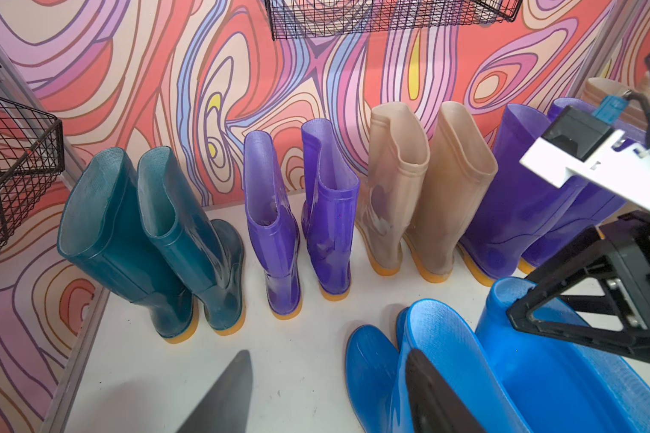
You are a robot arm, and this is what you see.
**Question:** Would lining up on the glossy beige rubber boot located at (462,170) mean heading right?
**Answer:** yep

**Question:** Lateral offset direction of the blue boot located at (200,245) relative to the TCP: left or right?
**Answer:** left

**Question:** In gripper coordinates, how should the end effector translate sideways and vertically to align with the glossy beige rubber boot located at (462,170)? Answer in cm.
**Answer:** right by 17 centimetres, down by 4 centimetres

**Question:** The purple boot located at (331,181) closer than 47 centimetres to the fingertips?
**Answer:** yep

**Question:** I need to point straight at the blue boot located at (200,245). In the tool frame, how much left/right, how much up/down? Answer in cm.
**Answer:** left by 16 centimetres, down by 12 centimetres

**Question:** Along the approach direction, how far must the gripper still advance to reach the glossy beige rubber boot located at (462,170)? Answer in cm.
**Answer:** 28 centimetres

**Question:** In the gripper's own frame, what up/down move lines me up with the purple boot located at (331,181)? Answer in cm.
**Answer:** down by 4 centimetres

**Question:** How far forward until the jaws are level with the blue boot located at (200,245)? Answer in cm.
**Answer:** 24 centimetres

